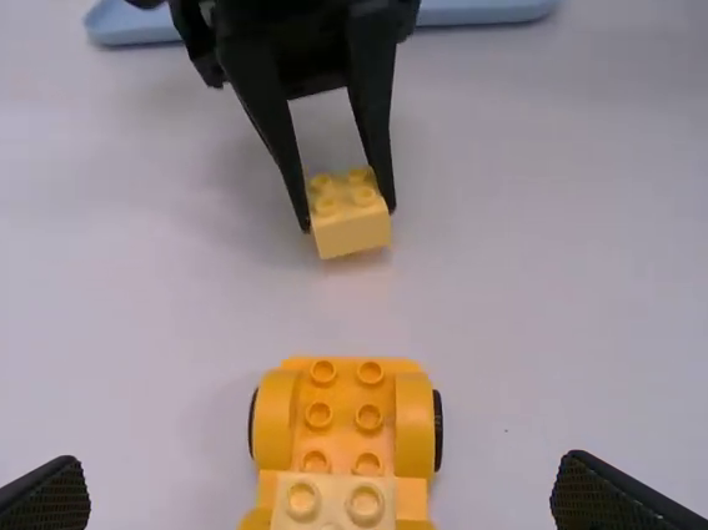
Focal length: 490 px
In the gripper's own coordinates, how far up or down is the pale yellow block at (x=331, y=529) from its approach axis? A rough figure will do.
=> down by 3 centimeters
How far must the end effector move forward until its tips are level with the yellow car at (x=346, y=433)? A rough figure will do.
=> about 5 centimeters
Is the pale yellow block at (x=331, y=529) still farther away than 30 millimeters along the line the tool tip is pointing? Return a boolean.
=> false
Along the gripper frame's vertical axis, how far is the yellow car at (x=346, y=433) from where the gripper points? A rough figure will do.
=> down by 3 centimeters
